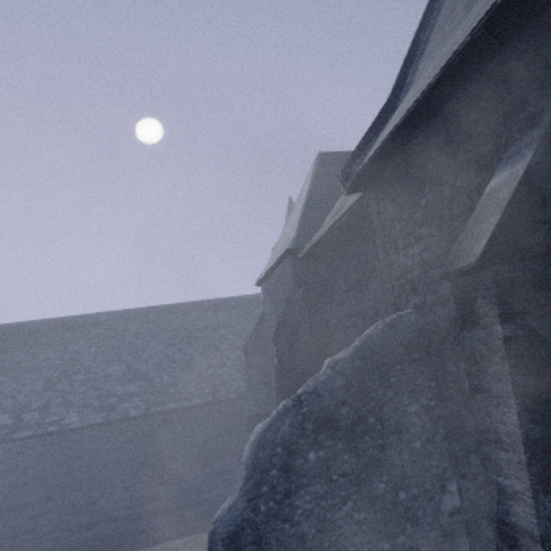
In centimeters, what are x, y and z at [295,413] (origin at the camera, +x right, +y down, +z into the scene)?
(31, 165, 679)

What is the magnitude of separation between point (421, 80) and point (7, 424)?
28.2 m

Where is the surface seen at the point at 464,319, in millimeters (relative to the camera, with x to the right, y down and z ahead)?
(1556, 346, 4094)

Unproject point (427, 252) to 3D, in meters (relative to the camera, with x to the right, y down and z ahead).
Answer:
(2.06, -0.32, 6.66)

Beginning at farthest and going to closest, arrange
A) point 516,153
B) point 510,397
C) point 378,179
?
point 378,179 > point 516,153 > point 510,397

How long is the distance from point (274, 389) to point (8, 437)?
15304 millimetres

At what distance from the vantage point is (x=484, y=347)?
12.6ft

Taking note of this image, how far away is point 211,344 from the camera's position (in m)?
33.3

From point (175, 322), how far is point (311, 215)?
64.2ft

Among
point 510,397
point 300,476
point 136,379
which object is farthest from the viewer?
point 136,379

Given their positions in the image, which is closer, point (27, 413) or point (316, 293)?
point (316, 293)

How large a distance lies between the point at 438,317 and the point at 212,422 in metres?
24.6

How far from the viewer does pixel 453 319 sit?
20.4 feet

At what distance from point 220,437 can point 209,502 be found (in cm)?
915

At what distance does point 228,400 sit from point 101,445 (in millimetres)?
6305

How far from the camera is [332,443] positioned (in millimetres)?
6727

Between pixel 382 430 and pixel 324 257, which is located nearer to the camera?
pixel 382 430

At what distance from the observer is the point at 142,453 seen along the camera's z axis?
94.9 feet

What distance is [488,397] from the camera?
3853mm

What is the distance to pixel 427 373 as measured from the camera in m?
6.94

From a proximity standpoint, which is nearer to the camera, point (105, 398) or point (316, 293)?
point (316, 293)

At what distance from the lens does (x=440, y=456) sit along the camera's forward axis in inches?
266

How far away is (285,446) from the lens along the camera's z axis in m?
6.70
